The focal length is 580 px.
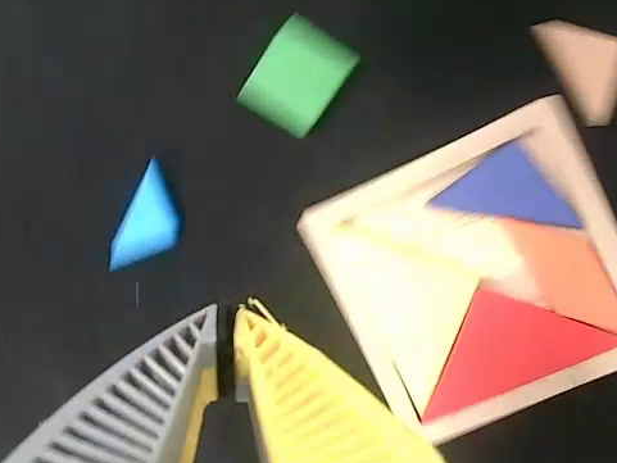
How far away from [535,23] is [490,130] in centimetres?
4.7

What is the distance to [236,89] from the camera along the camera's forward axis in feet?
0.836

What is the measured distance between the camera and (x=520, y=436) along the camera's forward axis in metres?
0.277

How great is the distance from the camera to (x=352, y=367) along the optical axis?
0.269m

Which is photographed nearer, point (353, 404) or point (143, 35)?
point (353, 404)

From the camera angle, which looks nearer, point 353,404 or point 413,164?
point 353,404

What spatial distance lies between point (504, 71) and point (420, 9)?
0.145ft

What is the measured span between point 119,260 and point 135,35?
3.96 inches

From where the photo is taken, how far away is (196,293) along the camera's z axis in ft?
0.862

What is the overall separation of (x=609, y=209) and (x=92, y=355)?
238 mm

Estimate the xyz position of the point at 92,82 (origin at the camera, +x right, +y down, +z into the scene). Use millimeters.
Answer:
(-96, -66, 254)

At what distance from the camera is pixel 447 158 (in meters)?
0.259

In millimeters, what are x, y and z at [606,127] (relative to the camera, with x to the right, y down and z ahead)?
(125, -44, 260)

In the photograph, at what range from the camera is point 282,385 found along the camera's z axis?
0.105 metres

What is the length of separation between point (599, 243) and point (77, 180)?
9.07 inches

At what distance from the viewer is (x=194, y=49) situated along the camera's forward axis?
0.253 m

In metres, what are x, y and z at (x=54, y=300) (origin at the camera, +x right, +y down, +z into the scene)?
(-0.117, 0.032, 0.261)

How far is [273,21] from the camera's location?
0.253 metres

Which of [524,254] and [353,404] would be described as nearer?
[353,404]

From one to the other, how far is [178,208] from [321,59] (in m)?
0.090

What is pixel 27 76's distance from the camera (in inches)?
9.95
